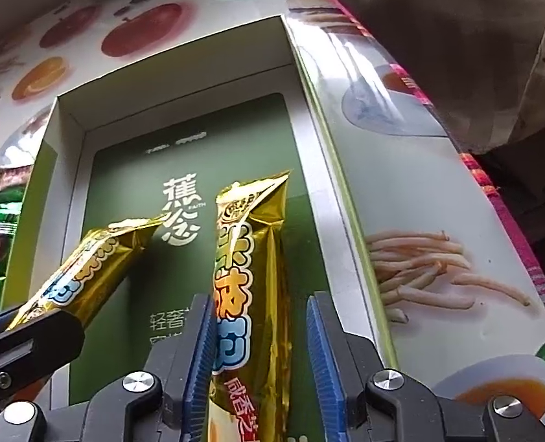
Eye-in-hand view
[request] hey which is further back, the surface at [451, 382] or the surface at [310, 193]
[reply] The surface at [310, 193], by depth.
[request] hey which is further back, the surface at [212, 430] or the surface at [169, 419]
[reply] The surface at [212, 430], by depth.
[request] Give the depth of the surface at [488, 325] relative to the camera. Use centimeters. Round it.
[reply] 12 centimetres or so.
